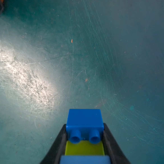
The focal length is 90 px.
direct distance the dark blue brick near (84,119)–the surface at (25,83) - 0.155 m
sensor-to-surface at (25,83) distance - 0.188 m
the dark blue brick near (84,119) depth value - 0.087 m
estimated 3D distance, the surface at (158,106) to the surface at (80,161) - 0.290 m
